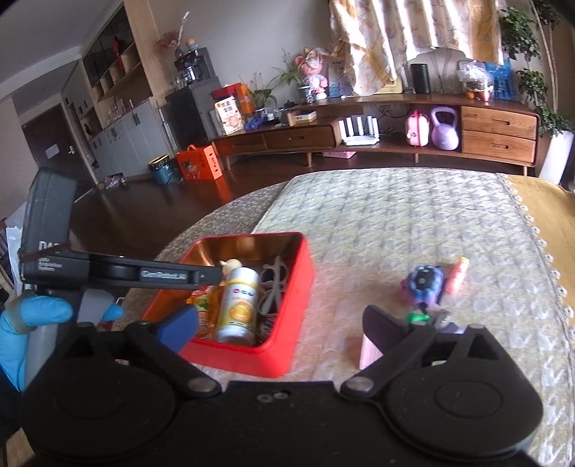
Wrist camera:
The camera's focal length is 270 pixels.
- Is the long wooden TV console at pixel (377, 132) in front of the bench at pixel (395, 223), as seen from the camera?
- no
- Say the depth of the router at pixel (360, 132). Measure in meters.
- About 1.720 m from the camera.
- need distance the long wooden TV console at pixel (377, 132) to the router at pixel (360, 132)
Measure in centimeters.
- About 13.3 cm apart.
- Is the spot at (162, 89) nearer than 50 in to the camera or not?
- no
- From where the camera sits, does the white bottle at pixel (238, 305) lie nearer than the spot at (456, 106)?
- yes
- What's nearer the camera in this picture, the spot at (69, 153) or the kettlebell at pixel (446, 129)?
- The kettlebell at pixel (446, 129) is nearer the lens.
